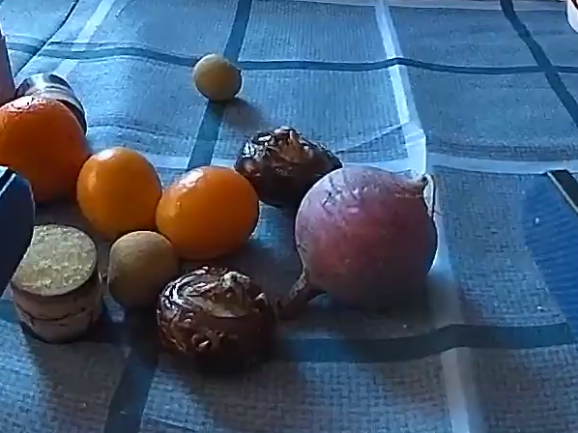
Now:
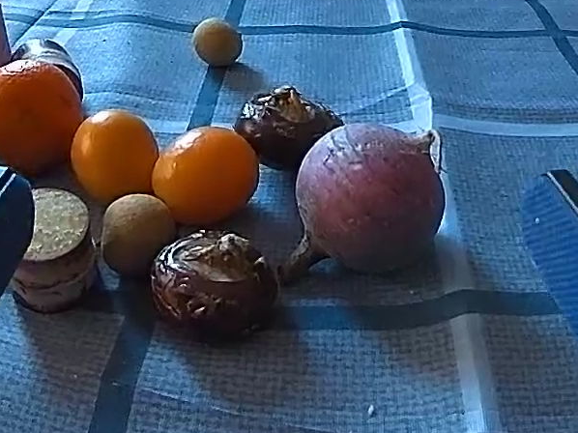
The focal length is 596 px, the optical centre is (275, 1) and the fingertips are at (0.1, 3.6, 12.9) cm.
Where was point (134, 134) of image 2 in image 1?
[138, 172]
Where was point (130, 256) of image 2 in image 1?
[136, 291]
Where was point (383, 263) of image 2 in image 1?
[377, 300]
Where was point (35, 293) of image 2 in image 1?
[43, 325]
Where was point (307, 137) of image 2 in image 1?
[306, 178]
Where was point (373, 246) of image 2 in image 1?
[368, 285]
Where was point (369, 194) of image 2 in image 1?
[365, 236]
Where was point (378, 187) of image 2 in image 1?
[373, 228]
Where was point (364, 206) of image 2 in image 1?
[361, 246]
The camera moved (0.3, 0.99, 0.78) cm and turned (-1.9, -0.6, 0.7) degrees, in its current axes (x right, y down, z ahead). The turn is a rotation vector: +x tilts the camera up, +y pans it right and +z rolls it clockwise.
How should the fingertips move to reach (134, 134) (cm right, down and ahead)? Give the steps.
Match in image 1: (138, 172)
Lens distortion: too large to triangulate
Depth ≈ 22.2 cm
Right of the camera ≈ -5.5 cm
Down from the camera ≈ 5.1 cm
From the fingertips = (right, down, depth) - fingertips = (-5.5, 5.1, 22.2) - (0.1, 3.6, 12.9) = (-5.6, 1.5, 9.3) cm
Would closing now pinch that exact spot? no
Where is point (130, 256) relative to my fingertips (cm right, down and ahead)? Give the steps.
Match in image 1: (136, 291)
Lens distortion: too large to triangulate
Depth ≈ 18.0 cm
Right of the camera ≈ -4.8 cm
Down from the camera ≈ 8.4 cm
From the fingertips = (right, down, depth) - fingertips = (-4.8, 8.4, 18.0) - (0.1, 3.6, 12.9) = (-4.9, 4.8, 5.1) cm
Would closing now pinch that exact spot? no
